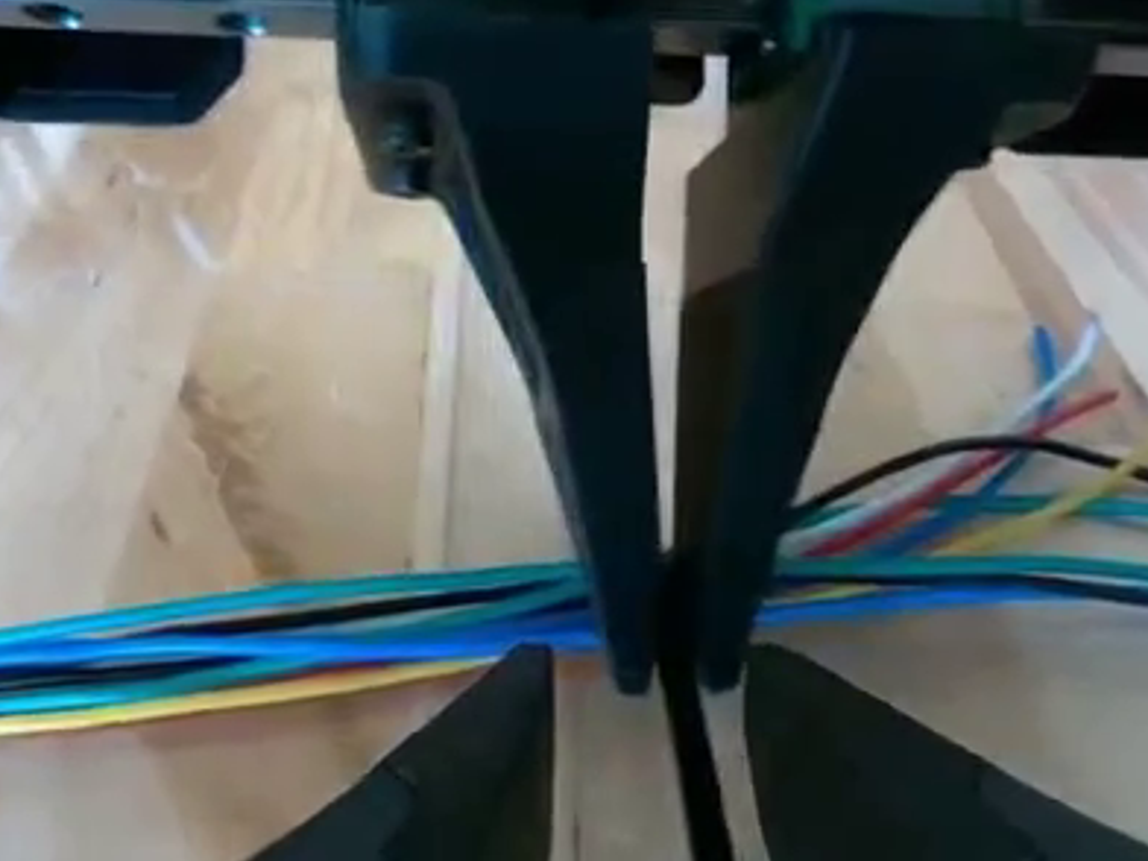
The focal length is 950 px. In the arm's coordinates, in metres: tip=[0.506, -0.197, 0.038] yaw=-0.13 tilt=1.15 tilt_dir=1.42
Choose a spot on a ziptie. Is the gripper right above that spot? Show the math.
Ziptie: at (704, 836)
Where the gripper would land: (630, 807)
Offset right in the image ~ 0.010 m
Offset up in the image ~ -0.005 m
Image right, in the arm's axes = (cos(yaw), sin(yaw)) = (cos(-0.13), sin(-0.13)) = (0.992, -0.130)
Image up, in the arm's axes = (-sin(yaw), cos(yaw)) = (0.130, 0.992)
Move = offset right * image right + offset up * image up = 0.010 * (0.992, -0.130) + (-0.005) * (0.130, 0.992) = (0.009, -0.006) m
Goal = tip + move = (0.506, -0.197) + (0.009, -0.006) = (0.515, -0.203) m
Length of the move = sqrt(0.009**2 + (-0.006)**2) = 0.011 m
Lined up (within 0.02 m)? 0.011 < 0.02, so yes
